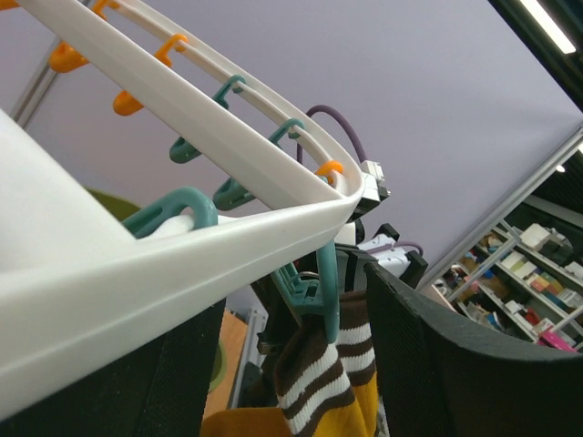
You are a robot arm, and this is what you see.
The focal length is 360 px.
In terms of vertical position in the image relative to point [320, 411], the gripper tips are further up.
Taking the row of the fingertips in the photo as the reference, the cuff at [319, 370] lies below it.
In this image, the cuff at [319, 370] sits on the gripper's right.
